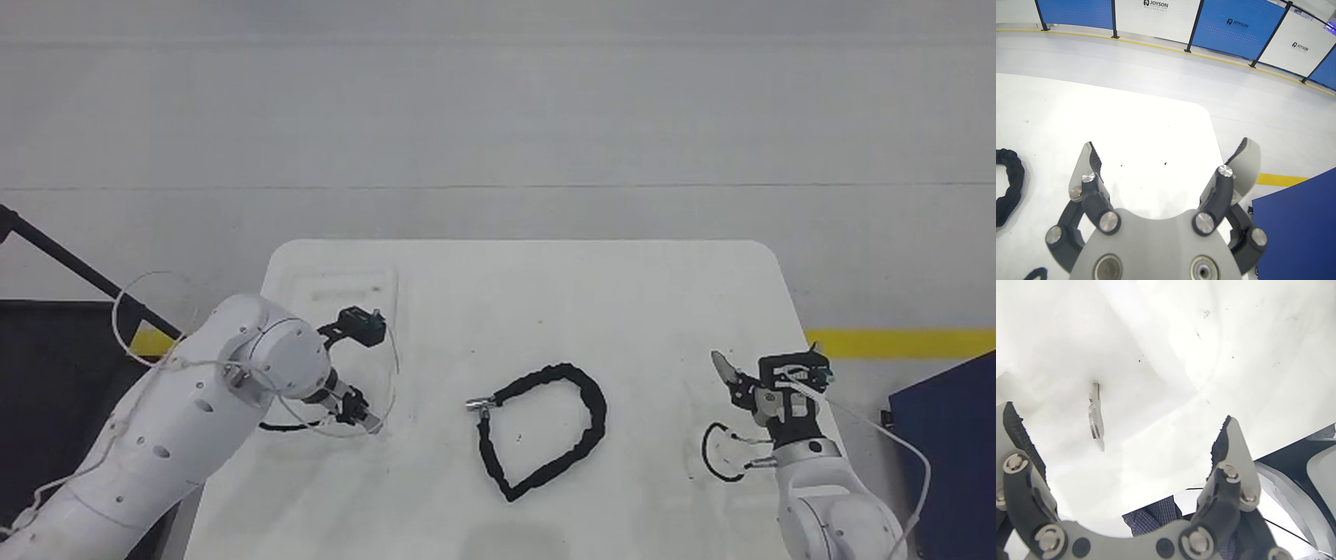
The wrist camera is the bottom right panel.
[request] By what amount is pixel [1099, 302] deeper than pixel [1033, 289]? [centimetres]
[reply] about 3.4cm
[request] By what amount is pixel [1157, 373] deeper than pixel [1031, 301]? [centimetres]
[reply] about 8.5cm
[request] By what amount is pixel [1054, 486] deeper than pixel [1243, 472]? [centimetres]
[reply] about 13.7cm
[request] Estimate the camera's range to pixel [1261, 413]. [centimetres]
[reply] about 24.4cm
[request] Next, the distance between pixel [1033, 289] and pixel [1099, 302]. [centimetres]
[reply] about 4.3cm
